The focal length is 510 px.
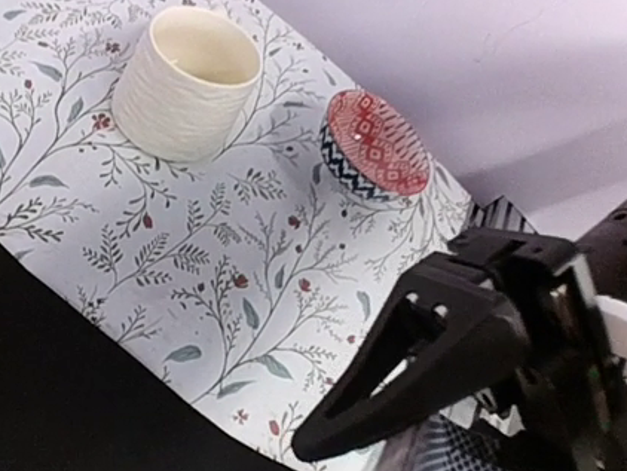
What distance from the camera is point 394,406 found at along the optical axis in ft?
0.449

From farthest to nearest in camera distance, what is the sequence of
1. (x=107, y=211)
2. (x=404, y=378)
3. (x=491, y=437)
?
(x=107, y=211), (x=491, y=437), (x=404, y=378)

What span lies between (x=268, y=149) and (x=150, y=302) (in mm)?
189

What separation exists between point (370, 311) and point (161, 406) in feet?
0.660

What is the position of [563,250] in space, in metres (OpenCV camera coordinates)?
(0.073, 0.003, 0.135)

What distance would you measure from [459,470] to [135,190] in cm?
29.4

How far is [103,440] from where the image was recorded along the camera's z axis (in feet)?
0.839

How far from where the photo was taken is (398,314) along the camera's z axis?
0.575 feet

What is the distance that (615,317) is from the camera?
13.1 centimetres

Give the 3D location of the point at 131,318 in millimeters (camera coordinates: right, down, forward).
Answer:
(-116, 53, 306)

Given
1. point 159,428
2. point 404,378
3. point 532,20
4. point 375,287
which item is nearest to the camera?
point 404,378

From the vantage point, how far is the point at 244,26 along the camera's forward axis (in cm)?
52.6

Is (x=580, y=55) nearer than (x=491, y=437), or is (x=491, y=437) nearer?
(x=491, y=437)

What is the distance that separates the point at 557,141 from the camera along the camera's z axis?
1.941 feet

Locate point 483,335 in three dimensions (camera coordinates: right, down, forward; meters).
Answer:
(0.046, 0.026, 0.128)

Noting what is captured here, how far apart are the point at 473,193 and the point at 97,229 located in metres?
0.520

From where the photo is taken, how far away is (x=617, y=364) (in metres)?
0.140

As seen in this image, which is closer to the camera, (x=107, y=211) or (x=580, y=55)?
(x=107, y=211)

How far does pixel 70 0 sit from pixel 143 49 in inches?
6.55

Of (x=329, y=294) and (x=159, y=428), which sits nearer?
(x=159, y=428)

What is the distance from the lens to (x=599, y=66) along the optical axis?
20.22 inches

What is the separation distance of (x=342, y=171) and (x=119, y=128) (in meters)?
0.186

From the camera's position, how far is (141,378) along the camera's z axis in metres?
0.287
